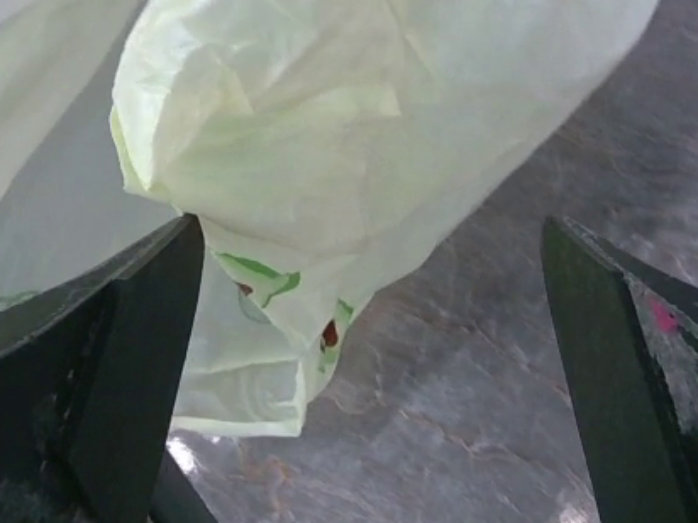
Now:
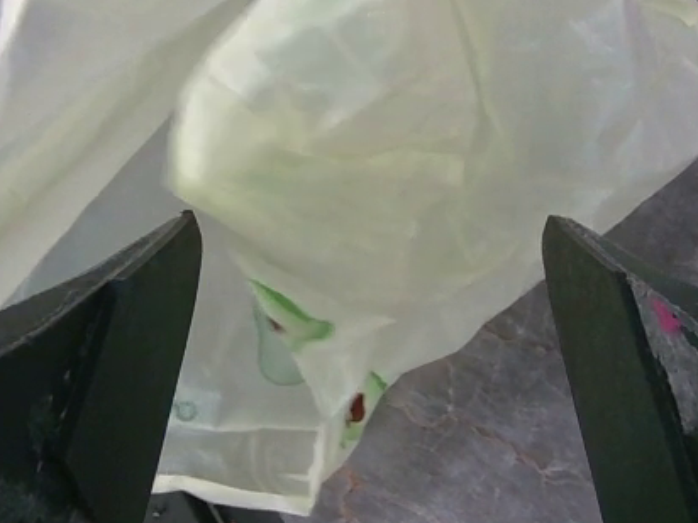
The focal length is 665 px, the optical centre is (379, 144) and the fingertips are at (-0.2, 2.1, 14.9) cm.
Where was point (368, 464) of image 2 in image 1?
[299, 456]
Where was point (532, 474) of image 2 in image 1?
[460, 452]
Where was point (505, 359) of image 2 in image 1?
[430, 342]
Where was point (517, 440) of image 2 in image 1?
[444, 420]
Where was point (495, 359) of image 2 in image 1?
[421, 343]
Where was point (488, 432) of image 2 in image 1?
[416, 414]
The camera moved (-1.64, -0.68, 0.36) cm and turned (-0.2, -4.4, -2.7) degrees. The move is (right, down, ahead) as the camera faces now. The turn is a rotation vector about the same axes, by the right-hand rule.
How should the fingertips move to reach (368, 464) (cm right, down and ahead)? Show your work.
Same point in image 1: (299, 456)
Lens distortion: small
With the camera's turn undone = (299, 456) rotated by (0.2, 4.4, 2.7) degrees = (336, 448)
Disparity in x = 336 − 368 = -32 px
Pixels from centre = 336 − 379 = -43 px
Depth = (focal length × move right − pixels from centre × move ahead) / disparity = (665 × (-1.64) − (-43) × 0.36) / (-32) = (-1090.6 − (-15.48)) / (-32) = -1075.12 / (-32) = 33.6 cm
Right of the camera ≈ -0.6 cm
Down from the camera ≈ 16.4 cm
From the fingertips = (right, down, depth) − fingertips = (-0.6, 16.4, 33.6) − (-0.2, 2.1, 14.9) = (-0.4, 14.3, 18.7) cm
Would the fingertips close on that exact spot? no
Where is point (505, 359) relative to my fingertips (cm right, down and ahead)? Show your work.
Same point in image 1: (430, 342)
Lens distortion: small
With the camera's turn undone = (430, 342) rotated by (0.2, 4.4, 2.7) degrees = (472, 345)
Disparity in x = 472 − 505 = -33 px
Pixels from centre = 472 − 379 = 93 px
Depth = (focal length × move right − pixels from centre × move ahead) / disparity = (665 × (-1.64) − 93 × 0.36) / (-33) = (-1090.6 − 33.48) / (-33) = -1124.08 / (-33) = 34.1 cm
Right of the camera ≈ 6.5 cm
Down from the camera ≈ 11.2 cm
From the fingertips = (right, down, depth) − fingertips = (6.5, 11.2, 34.1) − (-0.2, 2.1, 14.9) = (6.7, 9.1, 19.2) cm
Would the fingertips close on that exact spot? no
